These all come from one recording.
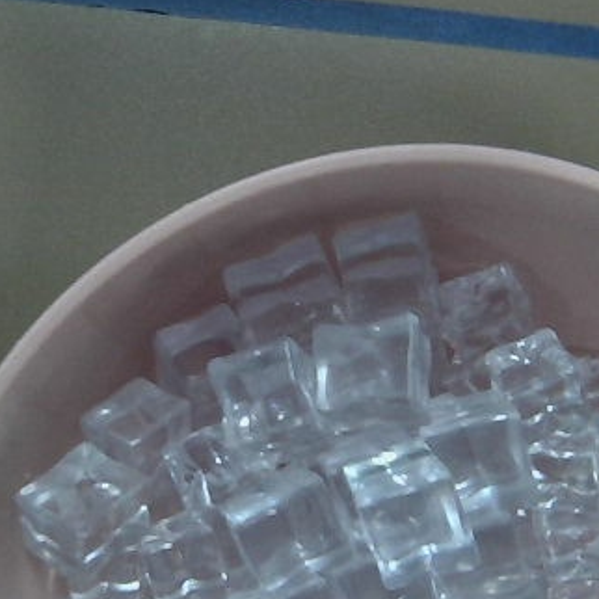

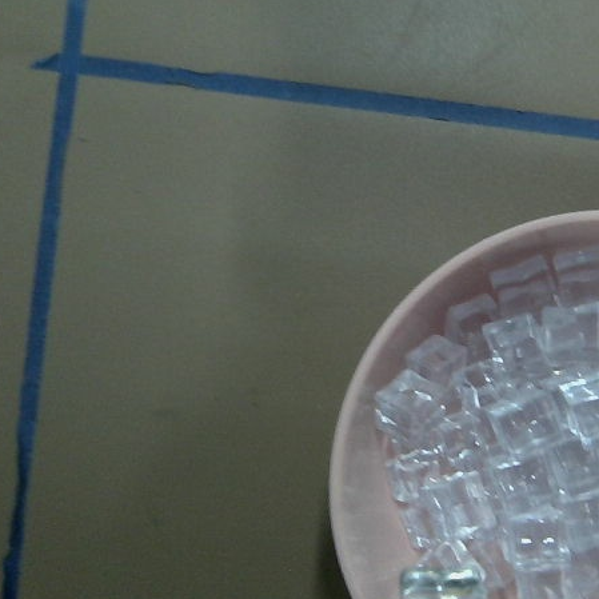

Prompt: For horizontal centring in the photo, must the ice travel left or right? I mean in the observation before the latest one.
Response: Right.

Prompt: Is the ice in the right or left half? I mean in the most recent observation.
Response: Right.

